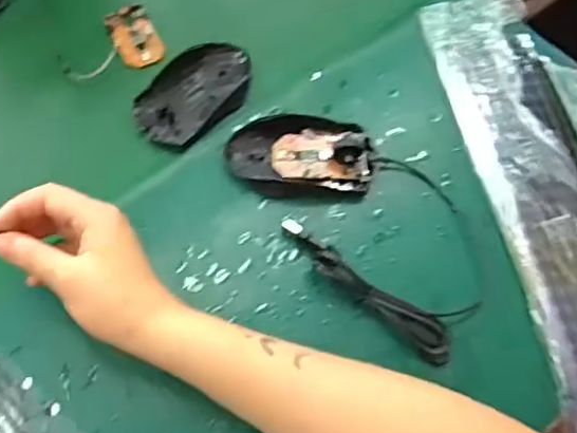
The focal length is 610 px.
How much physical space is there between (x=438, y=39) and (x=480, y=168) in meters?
0.13

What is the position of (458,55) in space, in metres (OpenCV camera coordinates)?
(0.140, -0.136, 0.524)

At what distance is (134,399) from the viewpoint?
39.3 centimetres

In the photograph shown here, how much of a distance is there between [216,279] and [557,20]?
66.5 centimetres

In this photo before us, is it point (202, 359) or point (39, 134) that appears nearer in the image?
point (202, 359)

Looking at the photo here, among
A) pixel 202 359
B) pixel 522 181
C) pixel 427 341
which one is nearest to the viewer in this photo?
pixel 202 359

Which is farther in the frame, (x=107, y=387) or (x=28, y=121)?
(x=28, y=121)

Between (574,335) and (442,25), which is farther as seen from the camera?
(442,25)

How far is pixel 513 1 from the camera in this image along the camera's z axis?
0.56 metres

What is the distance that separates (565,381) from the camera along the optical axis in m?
0.42

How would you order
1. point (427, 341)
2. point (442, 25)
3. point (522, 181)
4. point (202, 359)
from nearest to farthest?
point (202, 359) → point (427, 341) → point (522, 181) → point (442, 25)

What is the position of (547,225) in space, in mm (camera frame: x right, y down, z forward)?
(184, 5, 464)

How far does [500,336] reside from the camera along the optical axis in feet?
1.45

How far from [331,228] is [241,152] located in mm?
90

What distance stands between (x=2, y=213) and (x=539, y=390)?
1.191 feet

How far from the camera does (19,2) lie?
0.54 m

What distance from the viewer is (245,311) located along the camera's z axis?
431mm

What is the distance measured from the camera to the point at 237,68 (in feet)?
1.69

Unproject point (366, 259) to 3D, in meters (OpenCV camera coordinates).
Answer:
(0.055, 0.030, 0.453)

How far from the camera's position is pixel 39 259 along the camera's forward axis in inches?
13.83

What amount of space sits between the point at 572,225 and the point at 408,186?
4.49 inches

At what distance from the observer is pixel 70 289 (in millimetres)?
352

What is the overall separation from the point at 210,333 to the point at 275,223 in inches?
4.53
